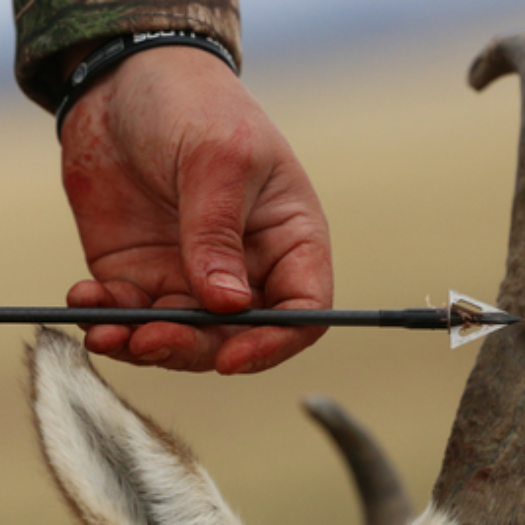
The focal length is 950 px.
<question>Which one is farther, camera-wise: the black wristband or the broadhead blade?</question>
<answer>black wristband</answer>
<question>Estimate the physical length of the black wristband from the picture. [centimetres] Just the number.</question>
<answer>7.7</answer>
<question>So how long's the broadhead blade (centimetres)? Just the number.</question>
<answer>2.6</answer>
